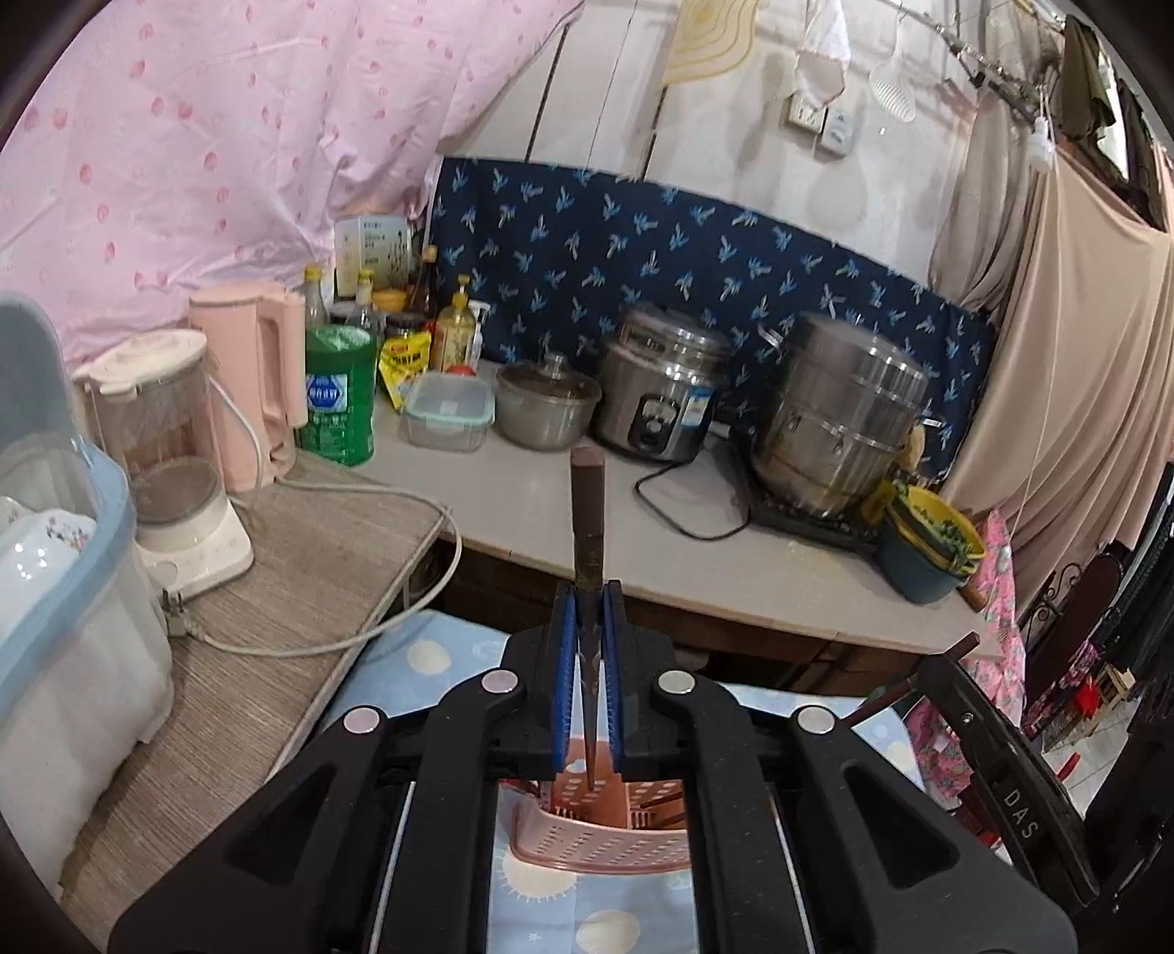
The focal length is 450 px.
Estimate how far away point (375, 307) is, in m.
0.782
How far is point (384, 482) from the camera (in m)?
0.590
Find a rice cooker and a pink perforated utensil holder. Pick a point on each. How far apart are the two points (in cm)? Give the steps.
Rice cooker: at (662, 372), depth: about 73.1 cm
Pink perforated utensil holder: at (580, 829), depth: about 20.2 cm
Gap in the image plane: about 39.7 cm
Depth gap = 73.1 - 20.2 = 52.9 cm
Total distance = sqrt(gap in the image plane^2 + depth gap^2) = sqrt(39.7^2 + 52.9^2) = 66.1 cm
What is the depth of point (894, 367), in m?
0.565
